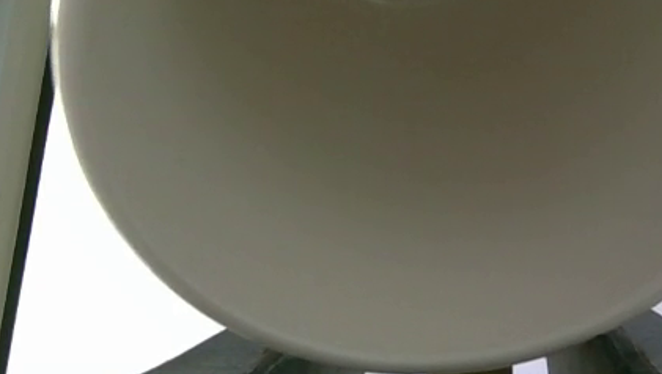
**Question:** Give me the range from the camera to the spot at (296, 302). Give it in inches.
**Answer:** 3.3 inches, roughly.

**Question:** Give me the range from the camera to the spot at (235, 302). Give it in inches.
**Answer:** 3.3 inches, roughly.

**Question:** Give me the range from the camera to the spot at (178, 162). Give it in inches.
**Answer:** 3.5 inches, roughly.

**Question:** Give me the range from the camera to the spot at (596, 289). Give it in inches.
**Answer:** 3.2 inches, roughly.

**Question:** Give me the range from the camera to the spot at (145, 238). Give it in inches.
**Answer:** 3.3 inches, roughly.

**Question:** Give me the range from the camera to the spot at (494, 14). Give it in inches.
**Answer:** 4.0 inches, roughly.

